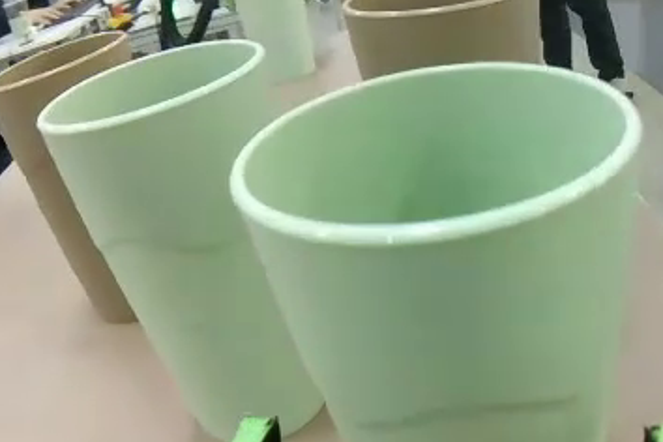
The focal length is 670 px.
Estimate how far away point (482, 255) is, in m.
0.112
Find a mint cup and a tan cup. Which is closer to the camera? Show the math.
Mint cup: pixel (442, 176), depth ≈ 19.2 cm
Tan cup: pixel (472, 14), depth ≈ 25.4 cm
Compare the depths: 19.2 < 25.4
Closer to the camera: mint cup
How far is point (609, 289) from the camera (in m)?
0.134
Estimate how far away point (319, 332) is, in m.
0.131
